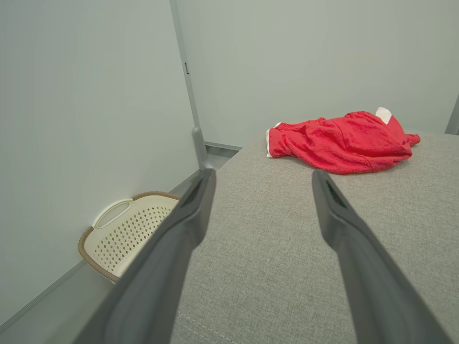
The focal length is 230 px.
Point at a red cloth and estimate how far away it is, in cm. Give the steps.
Pixel: (346, 145)
Opposite edges: (267, 149), (419, 137)
Size in pixels = sqrt((419 - 267)^2 + (149 - 137)^2) = 152 px
True size: about 25.7 cm
Distance from the camera = focal length * true size / size in pixels = 230 * 25.7 / 152 = 38.9 cm
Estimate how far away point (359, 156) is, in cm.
33.8
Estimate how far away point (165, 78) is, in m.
0.682
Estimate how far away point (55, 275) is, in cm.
52.6
